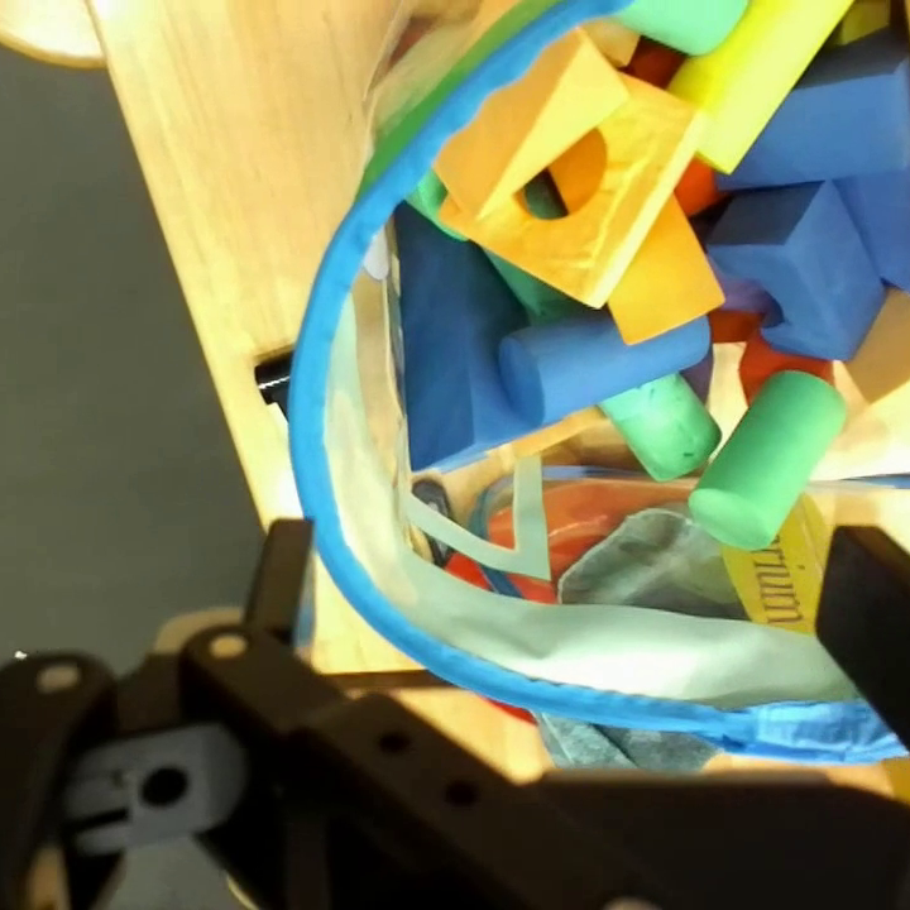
Turn this picture upside down. Is the green cylinder at pixel <751, 484> then on the left or right of the blue cylinder at pixel <566, 358>?
(a) right (b) left

b

If a tape measure were stretched from the green cylinder at pixel <751, 484> to the blue cylinder at pixel <566, 358>, which way would it unroll in the image, right or left?
(a) right (b) left

b

